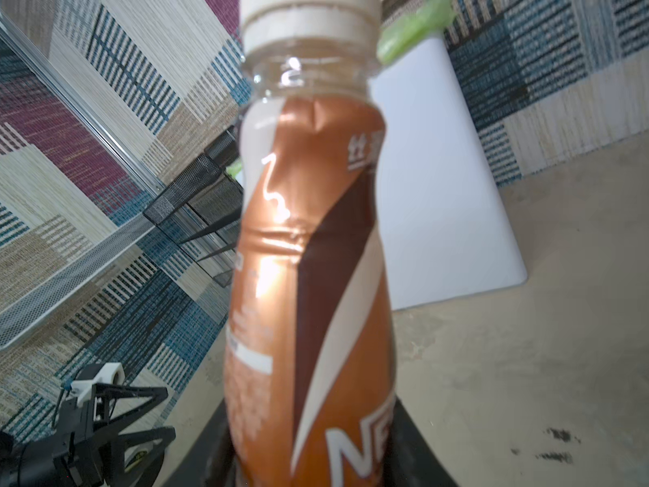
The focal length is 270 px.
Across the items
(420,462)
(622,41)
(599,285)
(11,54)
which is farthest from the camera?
(11,54)

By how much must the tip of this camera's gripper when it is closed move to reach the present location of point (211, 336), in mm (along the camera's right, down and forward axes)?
(-355, 227, 762)

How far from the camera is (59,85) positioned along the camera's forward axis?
2.259ft

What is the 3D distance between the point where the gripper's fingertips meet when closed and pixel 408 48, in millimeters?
259

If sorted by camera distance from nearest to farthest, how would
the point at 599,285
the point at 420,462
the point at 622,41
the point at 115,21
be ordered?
the point at 420,462, the point at 599,285, the point at 622,41, the point at 115,21

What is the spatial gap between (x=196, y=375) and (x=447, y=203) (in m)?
0.717

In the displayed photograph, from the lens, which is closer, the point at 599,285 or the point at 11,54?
the point at 599,285

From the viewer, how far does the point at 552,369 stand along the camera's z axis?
28.7 centimetres

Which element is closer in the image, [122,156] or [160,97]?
[160,97]

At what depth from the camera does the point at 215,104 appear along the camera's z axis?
0.616 meters

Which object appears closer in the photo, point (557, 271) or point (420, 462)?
point (420, 462)

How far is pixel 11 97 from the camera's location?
62.0 centimetres

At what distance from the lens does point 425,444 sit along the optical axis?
0.227 feet

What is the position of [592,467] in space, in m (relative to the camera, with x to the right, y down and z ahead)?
(0.207, 0.163, 0.228)

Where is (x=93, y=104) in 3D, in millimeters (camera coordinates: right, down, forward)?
(-638, -358, 711)

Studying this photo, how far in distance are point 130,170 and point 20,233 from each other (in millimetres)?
301

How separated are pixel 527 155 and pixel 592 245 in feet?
0.702

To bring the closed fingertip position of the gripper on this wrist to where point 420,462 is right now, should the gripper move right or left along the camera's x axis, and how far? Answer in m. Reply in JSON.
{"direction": "right", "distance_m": 0.028}

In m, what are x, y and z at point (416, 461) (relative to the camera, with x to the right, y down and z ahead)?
(0.020, 0.046, 0.063)

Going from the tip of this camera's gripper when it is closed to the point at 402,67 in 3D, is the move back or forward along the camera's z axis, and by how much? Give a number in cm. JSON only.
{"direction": "forward", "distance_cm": 15.2}

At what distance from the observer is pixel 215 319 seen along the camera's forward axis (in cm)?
88.0

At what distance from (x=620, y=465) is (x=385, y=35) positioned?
362 mm

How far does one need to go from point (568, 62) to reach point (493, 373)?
43.3 centimetres

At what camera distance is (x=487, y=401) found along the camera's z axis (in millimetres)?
298

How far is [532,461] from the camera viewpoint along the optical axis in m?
0.248

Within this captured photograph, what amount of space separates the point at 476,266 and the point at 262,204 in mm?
365

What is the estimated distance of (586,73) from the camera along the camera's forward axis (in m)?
0.424
